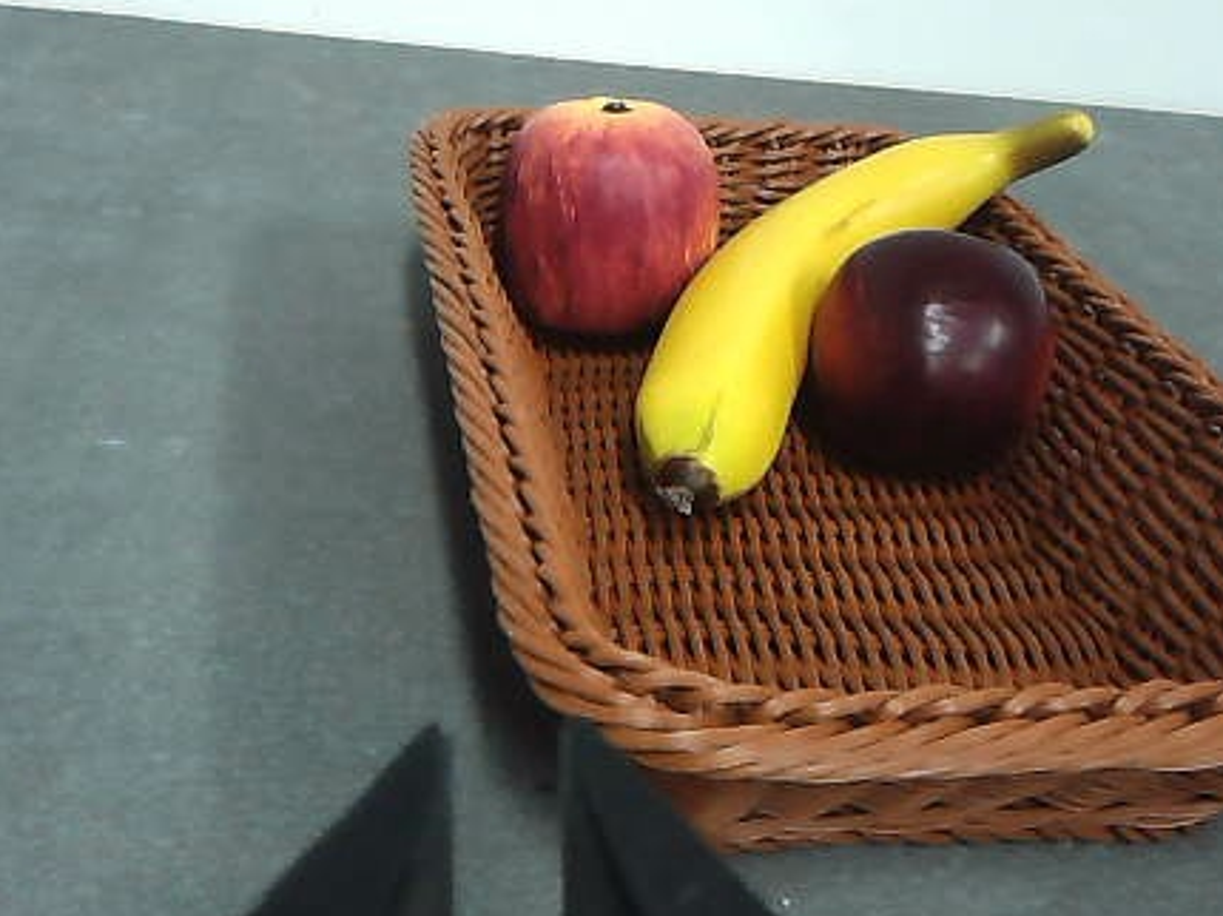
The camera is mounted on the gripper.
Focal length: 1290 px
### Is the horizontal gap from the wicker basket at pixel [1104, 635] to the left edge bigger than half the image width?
yes

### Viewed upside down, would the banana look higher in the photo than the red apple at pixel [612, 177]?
yes

